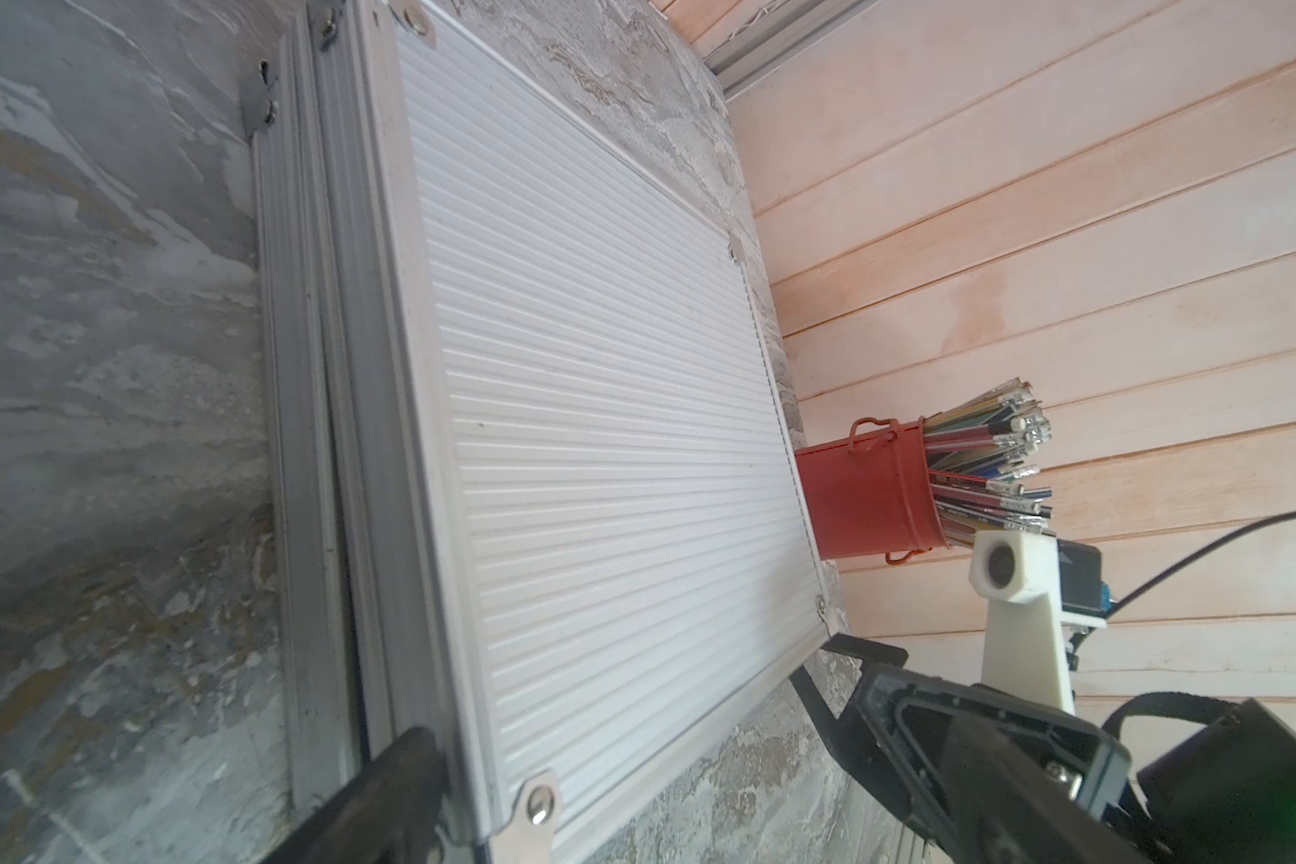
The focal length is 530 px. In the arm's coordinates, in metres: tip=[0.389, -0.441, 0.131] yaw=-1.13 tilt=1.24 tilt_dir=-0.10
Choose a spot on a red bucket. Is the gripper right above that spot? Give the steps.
Red bucket: at (867, 489)
Where the gripper would land: (535, 744)
Error right in the image: about 0.273 m
Error up in the image: about 0.150 m
Image right, in the arm's axes = (cos(yaw), sin(yaw)) = (cos(-1.13), sin(-1.13)) = (0.427, -0.904)
Image up, in the arm's axes = (-sin(yaw), cos(yaw)) = (0.904, 0.427)
Move = error right * image right + error up * image up = 0.273 * (0.427, -0.904) + 0.150 * (0.904, 0.427) = (0.252, -0.183) m
Goal = tip + move = (0.389, -0.441) + (0.252, -0.183) = (0.641, -0.624) m
Distance to move = sqrt(0.252^2 + (-0.183)^2) = 0.311 m
Lined up (within 0.02 m)? 0.311 >= 0.02, so no
